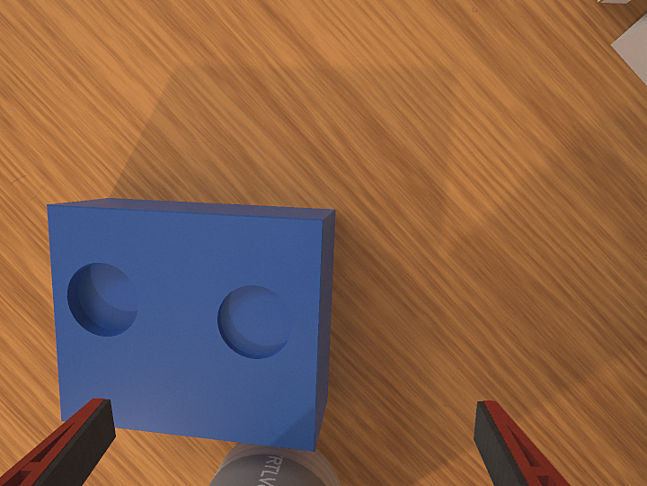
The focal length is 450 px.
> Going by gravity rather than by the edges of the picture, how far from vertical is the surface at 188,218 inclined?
88°
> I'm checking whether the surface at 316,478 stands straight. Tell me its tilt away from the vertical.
1°
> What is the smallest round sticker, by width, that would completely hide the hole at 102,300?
29mm
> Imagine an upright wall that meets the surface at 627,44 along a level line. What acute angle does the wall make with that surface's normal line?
90°
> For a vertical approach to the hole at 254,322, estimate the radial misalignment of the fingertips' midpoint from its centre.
25mm
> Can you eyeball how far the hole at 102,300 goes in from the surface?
6mm
